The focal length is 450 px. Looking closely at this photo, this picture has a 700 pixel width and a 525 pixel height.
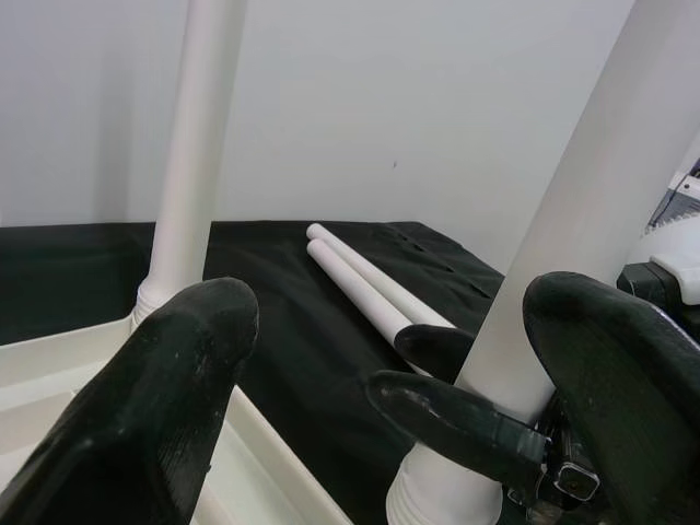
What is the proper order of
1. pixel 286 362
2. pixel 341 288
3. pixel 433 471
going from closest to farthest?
pixel 433 471 → pixel 286 362 → pixel 341 288

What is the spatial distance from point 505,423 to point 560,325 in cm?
9.2

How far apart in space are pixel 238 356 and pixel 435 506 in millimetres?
161

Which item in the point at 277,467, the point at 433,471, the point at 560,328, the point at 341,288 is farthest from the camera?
the point at 341,288

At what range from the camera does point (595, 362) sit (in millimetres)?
76

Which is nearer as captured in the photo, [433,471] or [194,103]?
[433,471]

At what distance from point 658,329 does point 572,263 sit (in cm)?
9.6

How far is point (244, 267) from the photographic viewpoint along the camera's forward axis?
19.81 inches

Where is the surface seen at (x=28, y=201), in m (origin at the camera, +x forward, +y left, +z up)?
(0.440, 0.325, 0.058)

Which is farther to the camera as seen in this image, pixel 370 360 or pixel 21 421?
pixel 370 360

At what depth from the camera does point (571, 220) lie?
0.513ft

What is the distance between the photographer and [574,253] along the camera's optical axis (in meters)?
0.157

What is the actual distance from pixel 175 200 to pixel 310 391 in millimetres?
172

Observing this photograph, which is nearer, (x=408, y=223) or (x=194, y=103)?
(x=194, y=103)

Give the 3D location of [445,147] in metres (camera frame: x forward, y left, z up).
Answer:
(0.823, -0.166, 0.208)

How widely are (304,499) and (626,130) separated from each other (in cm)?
23.5

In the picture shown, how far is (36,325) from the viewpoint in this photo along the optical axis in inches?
12.83

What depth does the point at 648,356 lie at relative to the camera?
0.213ft

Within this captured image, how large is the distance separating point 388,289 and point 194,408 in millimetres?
449

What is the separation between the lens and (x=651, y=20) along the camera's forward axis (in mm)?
137

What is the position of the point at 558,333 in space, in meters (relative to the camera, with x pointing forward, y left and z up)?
(0.088, -0.040, -0.014)

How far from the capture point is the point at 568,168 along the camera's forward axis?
0.159m

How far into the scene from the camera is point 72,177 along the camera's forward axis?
17.84 inches
